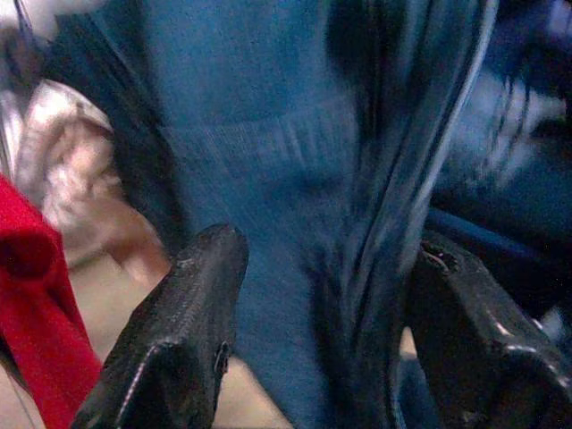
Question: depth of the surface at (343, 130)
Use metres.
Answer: It's about 0.111m away.

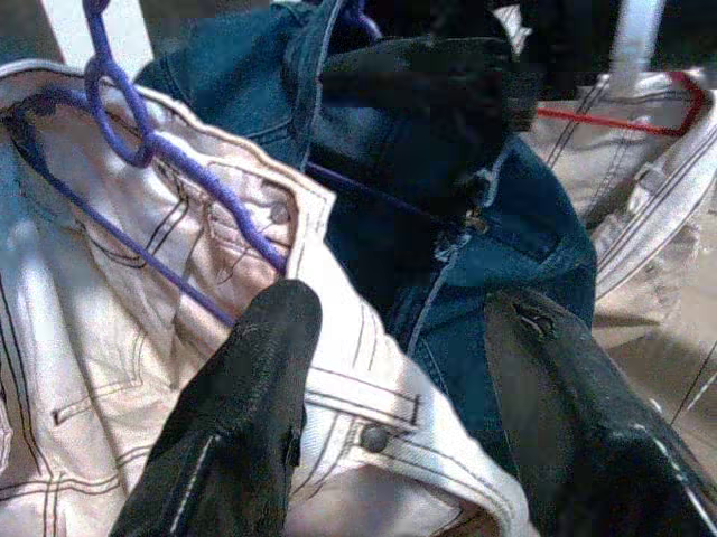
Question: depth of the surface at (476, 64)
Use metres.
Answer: It's about 0.157m away.

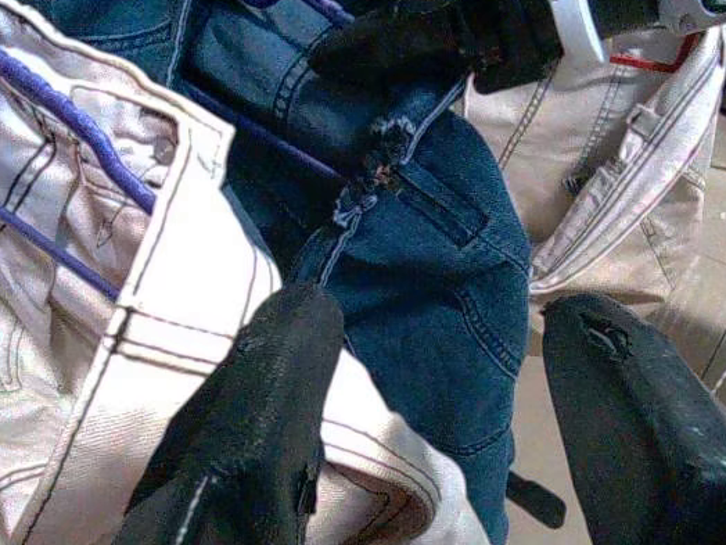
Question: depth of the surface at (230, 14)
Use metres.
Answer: It's about 0.273m away.

